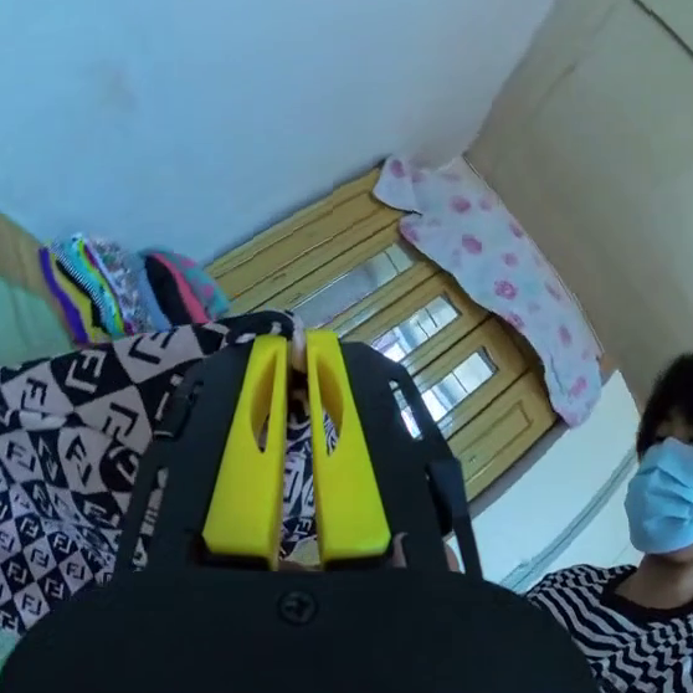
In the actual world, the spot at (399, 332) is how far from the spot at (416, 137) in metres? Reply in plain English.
Just about 1.5 metres.
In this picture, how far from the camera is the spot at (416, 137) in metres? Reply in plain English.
The spot at (416, 137) sits about 2.3 metres away.
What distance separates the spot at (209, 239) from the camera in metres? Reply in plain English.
Looks like 1.8 metres.
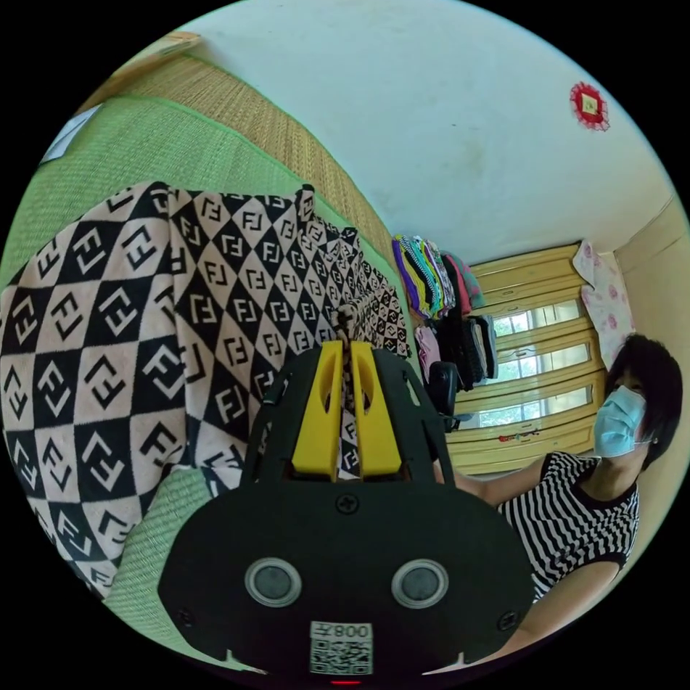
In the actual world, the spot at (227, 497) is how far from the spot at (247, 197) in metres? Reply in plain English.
Just about 0.3 metres.
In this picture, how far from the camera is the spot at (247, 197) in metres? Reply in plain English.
The spot at (247, 197) sits about 0.2 metres away.
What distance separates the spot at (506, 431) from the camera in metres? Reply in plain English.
Looks like 1.5 metres.
